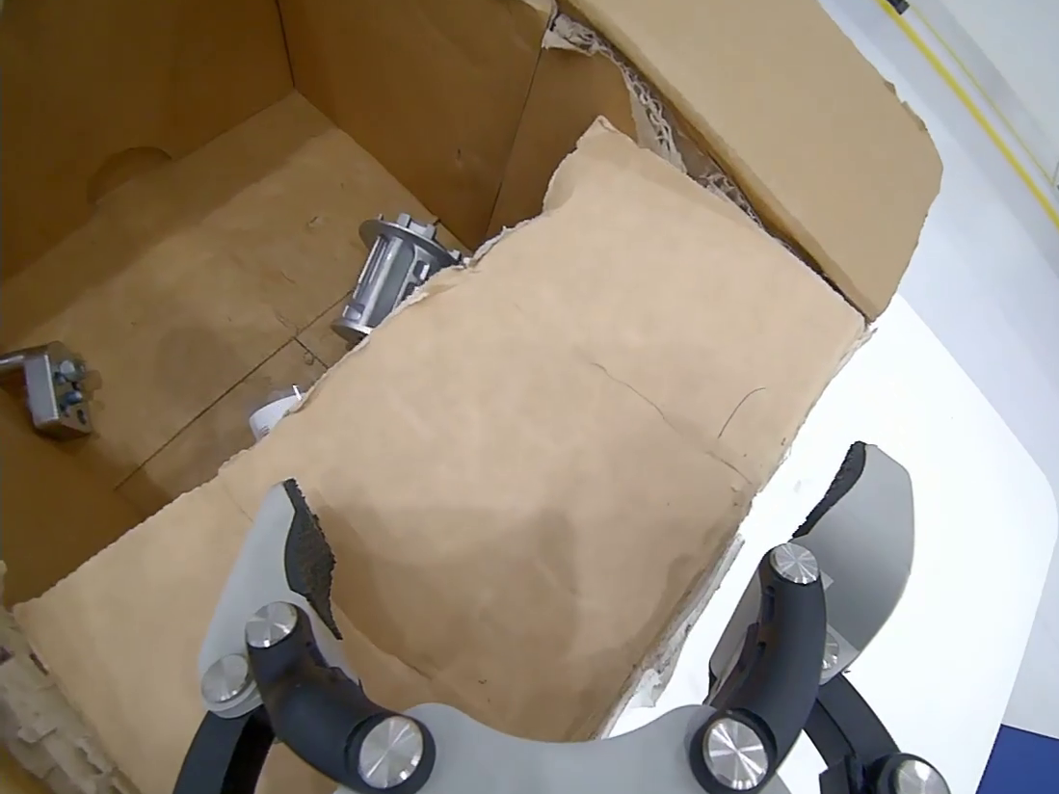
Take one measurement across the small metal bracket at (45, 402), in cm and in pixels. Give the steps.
Real size ≈ 3.9 cm
Endpoints: (41, 346), (49, 436)
Size in pixels = √((49 - 41)² + (436 - 346)²) = 90 px
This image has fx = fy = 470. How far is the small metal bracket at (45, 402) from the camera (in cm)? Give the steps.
Distance = focal length × real size / size in pixels = 470 × 3.9 / 90 = 20.4 cm
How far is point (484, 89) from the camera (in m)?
0.187
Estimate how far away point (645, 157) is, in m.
0.160
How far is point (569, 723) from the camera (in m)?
0.120
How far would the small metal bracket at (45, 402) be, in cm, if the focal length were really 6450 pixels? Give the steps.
Distance = focal length × real size / size in pixels = 6450 × 3.9 / 90 = 279.5 cm
